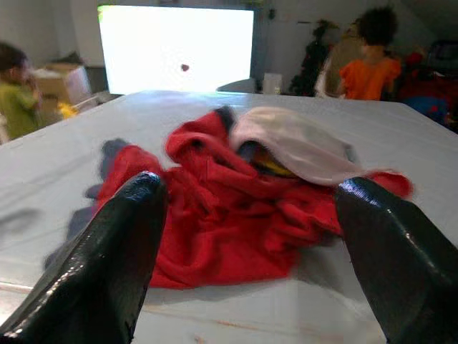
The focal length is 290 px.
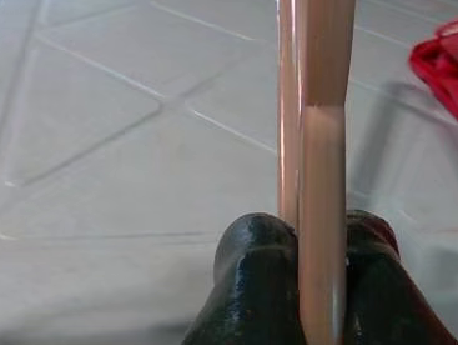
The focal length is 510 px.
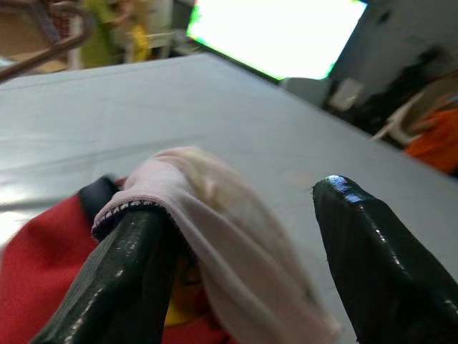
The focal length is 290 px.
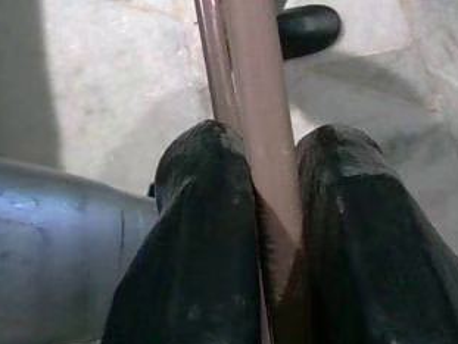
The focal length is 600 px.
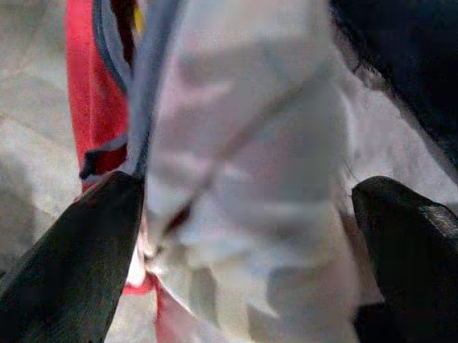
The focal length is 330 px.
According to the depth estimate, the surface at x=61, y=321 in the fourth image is 26.7 centimeters from the camera.
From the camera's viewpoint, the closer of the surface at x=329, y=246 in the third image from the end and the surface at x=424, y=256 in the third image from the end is the surface at x=424, y=256 in the third image from the end.
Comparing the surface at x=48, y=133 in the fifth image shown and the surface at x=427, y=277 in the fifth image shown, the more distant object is the surface at x=48, y=133 in the fifth image shown.
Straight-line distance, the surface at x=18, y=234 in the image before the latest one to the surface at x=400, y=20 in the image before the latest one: 63.3 centimeters.
